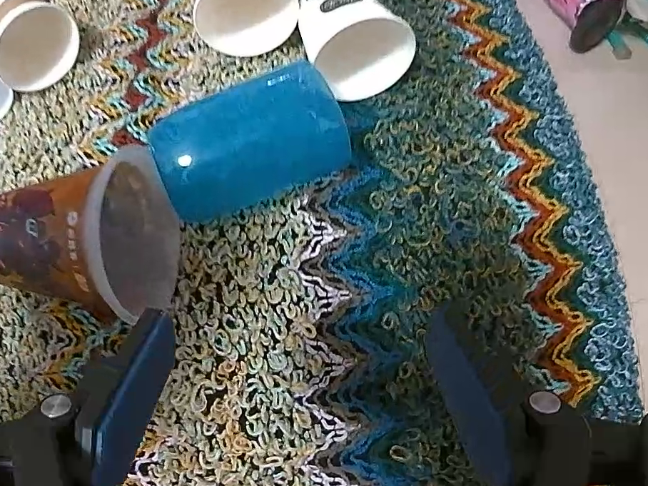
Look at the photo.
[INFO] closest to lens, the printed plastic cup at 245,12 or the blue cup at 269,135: The blue cup
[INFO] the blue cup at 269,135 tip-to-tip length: 9.7 cm
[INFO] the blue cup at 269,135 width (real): 6.1 cm
